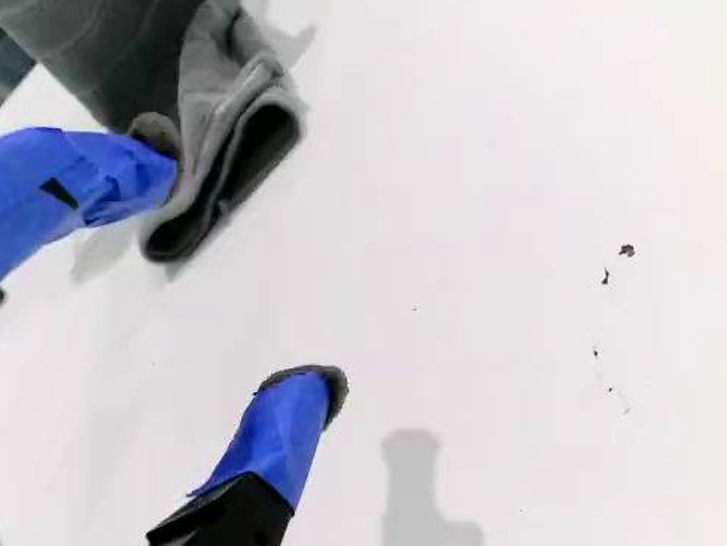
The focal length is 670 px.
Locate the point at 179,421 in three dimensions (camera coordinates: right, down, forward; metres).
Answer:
(-0.066, 0.053, 0.239)

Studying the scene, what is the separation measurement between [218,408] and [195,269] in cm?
7.0

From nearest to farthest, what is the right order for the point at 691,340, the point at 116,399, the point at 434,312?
1. the point at 691,340
2. the point at 434,312
3. the point at 116,399

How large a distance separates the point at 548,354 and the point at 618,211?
0.125 feet

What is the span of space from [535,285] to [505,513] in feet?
0.182

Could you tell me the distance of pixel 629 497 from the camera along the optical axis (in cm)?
13.4

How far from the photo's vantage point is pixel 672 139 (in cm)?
16.1

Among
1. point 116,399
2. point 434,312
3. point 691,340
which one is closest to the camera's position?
point 691,340

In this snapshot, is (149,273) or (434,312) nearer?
(434,312)

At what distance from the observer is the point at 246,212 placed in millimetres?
268

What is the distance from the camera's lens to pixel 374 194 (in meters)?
0.222

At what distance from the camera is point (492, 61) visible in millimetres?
212

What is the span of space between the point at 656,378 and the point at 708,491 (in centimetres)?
2.4

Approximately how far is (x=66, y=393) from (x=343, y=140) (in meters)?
0.170

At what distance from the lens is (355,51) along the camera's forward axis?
0.265 metres

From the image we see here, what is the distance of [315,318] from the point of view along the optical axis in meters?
0.216

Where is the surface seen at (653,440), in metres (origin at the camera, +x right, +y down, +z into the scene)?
(0.059, 0.034, 0.135)

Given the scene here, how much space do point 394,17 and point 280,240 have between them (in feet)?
0.311

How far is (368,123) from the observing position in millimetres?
240

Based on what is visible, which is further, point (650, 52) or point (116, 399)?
point (116, 399)

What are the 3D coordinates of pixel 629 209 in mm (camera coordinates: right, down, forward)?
(63, -15, 160)

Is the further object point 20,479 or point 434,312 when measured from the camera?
point 20,479

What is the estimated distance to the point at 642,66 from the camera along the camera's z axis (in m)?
0.175
